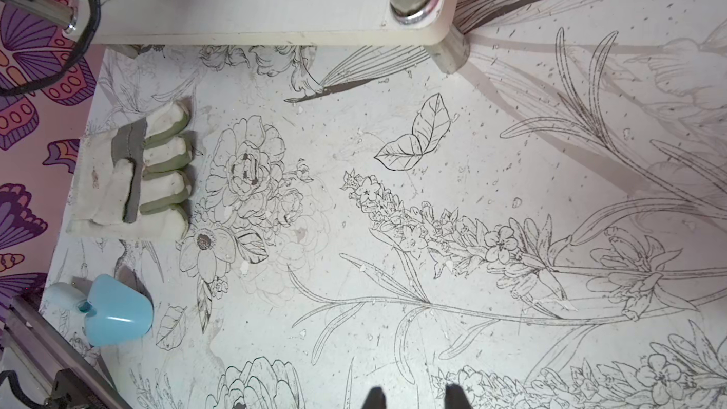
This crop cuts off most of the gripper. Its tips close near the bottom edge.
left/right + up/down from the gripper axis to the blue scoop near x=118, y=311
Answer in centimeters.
Left: 31.8 cm, down: 16.9 cm.

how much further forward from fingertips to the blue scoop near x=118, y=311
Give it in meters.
About 0.223 m.

